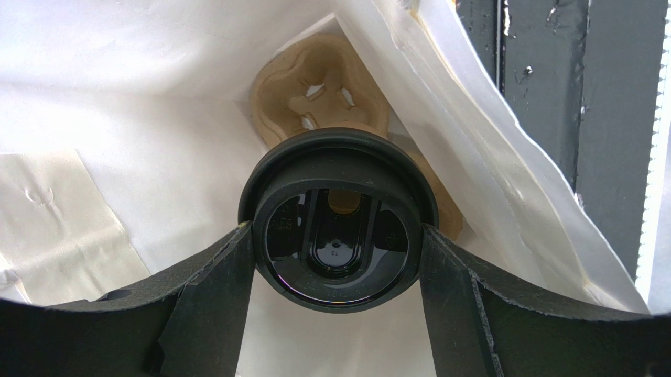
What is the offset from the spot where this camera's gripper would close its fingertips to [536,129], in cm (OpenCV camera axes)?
(17.3, -7.4, 14.8)

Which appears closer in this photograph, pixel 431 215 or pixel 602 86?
pixel 431 215

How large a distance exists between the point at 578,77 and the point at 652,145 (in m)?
0.085

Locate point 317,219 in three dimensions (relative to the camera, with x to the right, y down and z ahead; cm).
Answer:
(-0.9, 1.1, 13.7)

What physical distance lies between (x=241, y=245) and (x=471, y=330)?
3.13 inches

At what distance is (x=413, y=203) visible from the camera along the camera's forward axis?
132mm

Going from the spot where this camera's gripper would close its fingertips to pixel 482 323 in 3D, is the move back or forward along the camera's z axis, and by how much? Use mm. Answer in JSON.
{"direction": "back", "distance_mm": 67}

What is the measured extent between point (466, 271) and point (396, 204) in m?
0.039

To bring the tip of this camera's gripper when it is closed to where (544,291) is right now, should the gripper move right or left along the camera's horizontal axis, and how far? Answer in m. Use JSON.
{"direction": "right", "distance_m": 0.049}

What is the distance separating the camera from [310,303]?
5.57 inches

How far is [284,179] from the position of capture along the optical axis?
130 millimetres

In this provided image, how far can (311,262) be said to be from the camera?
141 millimetres

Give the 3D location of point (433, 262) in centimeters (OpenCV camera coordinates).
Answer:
(3.4, 2.6, 12.6)

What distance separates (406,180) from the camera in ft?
0.450

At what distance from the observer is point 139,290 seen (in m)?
0.078

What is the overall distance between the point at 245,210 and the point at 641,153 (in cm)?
33.0

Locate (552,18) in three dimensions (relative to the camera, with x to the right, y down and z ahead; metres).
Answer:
(0.175, -0.143, 0.277)

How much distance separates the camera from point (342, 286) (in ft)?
0.462

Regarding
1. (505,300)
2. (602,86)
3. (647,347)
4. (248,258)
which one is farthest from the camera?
(602,86)

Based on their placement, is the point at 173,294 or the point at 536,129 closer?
the point at 173,294

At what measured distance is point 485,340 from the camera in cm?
8.1

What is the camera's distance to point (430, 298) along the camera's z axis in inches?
5.05

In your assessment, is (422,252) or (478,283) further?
(422,252)

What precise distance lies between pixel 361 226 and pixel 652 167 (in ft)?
0.987

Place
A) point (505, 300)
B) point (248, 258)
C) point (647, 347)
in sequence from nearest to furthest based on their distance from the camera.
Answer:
point (647, 347) → point (505, 300) → point (248, 258)

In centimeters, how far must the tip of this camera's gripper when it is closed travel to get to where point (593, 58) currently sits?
27.6
